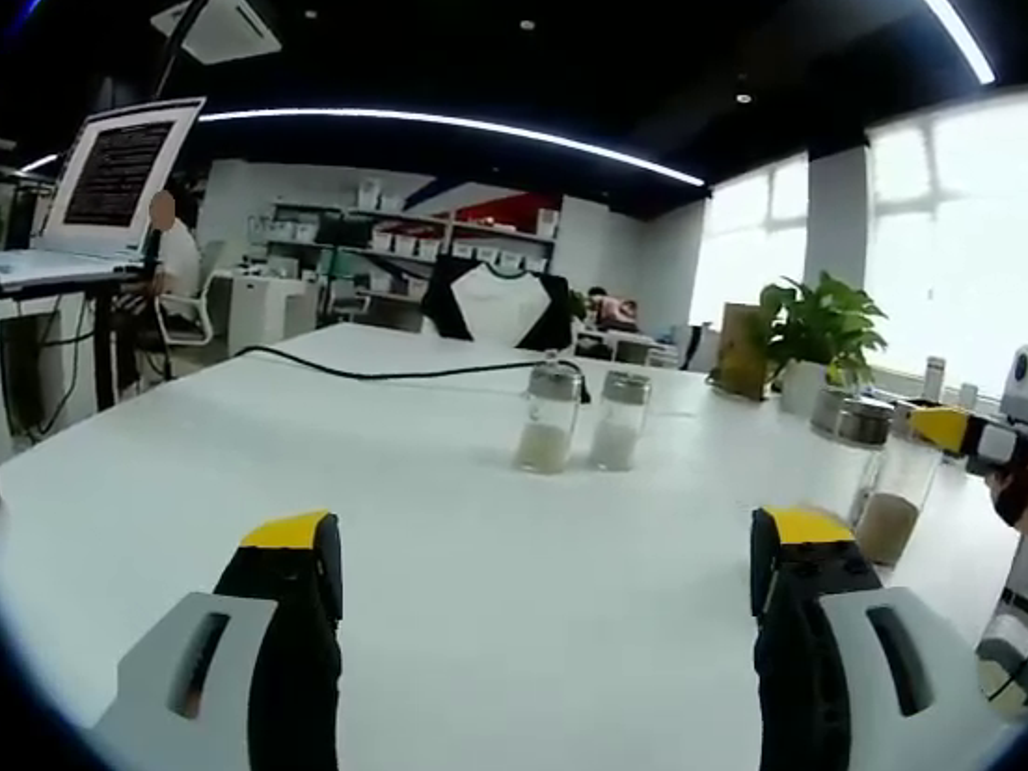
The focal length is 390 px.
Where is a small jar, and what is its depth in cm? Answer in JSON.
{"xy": [555, 384], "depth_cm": 32.1}
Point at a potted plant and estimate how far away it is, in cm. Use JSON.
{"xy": [824, 324], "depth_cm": 79.3}
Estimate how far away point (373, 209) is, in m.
4.55
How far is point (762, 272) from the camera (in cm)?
304.6
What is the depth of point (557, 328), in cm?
122.6
